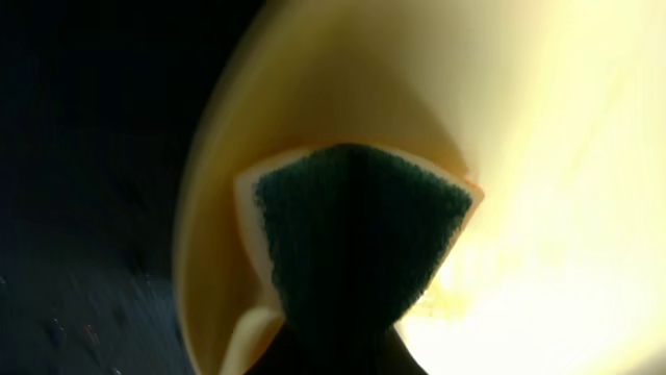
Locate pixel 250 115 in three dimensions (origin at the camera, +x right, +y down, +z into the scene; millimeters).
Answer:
(-17, -15, 69)

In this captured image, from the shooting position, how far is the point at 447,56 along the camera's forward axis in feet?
0.226

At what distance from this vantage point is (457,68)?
7.0 cm

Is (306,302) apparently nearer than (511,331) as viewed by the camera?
Yes

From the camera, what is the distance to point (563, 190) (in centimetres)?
8.6

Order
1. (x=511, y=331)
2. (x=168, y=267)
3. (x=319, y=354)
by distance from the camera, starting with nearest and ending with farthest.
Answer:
(x=319, y=354)
(x=168, y=267)
(x=511, y=331)

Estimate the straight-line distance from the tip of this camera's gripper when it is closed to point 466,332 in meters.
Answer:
0.045

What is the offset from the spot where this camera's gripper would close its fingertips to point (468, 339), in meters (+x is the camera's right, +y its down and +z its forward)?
(0.043, 0.014, 0.011)

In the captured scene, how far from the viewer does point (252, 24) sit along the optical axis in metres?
0.067

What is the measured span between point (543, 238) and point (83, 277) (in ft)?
0.397

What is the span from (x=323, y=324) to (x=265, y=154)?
1.46 inches

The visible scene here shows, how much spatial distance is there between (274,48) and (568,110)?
67mm

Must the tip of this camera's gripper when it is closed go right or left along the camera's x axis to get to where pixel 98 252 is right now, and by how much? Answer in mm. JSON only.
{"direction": "left", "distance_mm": 57}

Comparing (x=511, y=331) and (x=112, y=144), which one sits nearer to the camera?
(x=112, y=144)

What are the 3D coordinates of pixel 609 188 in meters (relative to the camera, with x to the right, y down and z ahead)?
(0.072, 0.000, 0.087)

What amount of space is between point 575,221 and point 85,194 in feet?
0.403

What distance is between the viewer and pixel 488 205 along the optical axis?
0.086 meters

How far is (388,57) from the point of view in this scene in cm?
6.8

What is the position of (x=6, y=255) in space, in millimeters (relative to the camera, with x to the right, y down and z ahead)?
(-78, 16, 80)

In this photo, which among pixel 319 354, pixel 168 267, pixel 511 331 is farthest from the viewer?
pixel 511 331

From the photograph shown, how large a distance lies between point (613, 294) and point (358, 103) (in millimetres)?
102

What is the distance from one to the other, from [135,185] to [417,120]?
0.214ft

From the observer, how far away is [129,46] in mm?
65

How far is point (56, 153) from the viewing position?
72mm

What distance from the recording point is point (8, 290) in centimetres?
8.4
